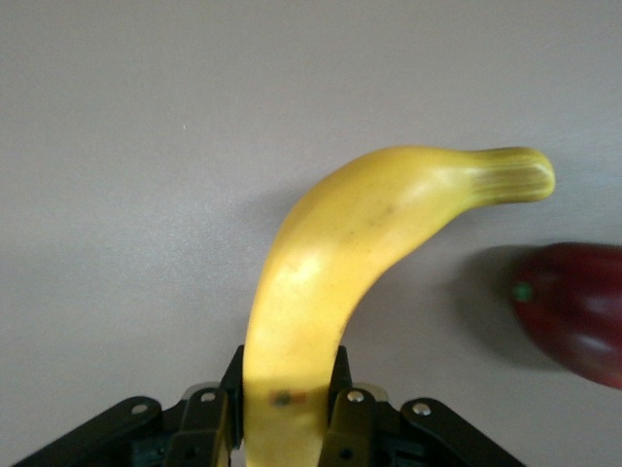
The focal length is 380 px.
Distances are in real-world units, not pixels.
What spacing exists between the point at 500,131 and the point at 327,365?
0.509 feet

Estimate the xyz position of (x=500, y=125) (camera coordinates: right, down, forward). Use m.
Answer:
(0.099, -0.059, 0.199)

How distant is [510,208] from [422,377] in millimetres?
103

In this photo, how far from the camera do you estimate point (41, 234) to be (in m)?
0.218

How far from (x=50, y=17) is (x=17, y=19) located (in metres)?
0.019

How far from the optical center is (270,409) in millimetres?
123

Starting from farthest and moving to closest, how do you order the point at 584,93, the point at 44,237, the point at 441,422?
the point at 44,237 > the point at 584,93 > the point at 441,422

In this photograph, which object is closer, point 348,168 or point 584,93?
point 348,168

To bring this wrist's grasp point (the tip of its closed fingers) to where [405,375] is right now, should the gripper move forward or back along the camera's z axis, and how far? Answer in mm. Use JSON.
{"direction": "forward", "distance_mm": 45}

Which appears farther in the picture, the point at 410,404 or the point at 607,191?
the point at 607,191

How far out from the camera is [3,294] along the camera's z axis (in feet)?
0.726

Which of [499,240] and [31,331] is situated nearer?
[499,240]

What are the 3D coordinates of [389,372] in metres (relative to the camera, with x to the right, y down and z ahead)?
(0.042, 0.075, 0.210)

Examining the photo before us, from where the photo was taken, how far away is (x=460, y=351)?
0.206 meters

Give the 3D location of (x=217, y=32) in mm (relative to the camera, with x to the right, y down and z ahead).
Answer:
(-54, -113, 207)

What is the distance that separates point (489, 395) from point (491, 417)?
0.51 inches

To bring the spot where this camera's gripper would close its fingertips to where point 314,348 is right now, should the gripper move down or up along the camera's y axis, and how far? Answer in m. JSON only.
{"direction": "up", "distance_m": 0.026}

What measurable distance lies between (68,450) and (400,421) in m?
0.088

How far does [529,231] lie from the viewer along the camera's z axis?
20.0 cm

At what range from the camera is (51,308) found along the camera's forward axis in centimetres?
22.0

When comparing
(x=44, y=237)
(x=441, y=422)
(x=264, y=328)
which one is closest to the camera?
(x=441, y=422)

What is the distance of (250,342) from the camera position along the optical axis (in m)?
0.127

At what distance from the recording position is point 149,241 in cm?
21.5

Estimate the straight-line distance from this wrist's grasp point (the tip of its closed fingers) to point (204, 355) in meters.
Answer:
0.074

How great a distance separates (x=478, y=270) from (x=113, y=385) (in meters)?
0.219

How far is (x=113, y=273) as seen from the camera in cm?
21.7

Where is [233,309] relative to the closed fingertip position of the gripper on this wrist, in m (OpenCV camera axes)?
(-0.035, -0.021, 0.049)
